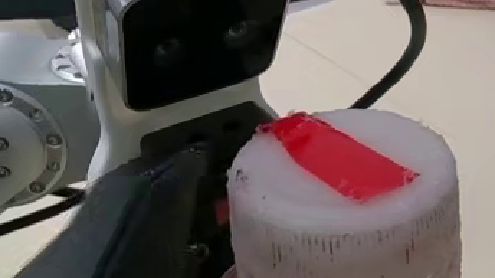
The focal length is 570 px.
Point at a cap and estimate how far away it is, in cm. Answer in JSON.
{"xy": [343, 195], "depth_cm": 9.4}
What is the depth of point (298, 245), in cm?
9.1
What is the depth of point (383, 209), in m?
0.090
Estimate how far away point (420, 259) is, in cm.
9.2
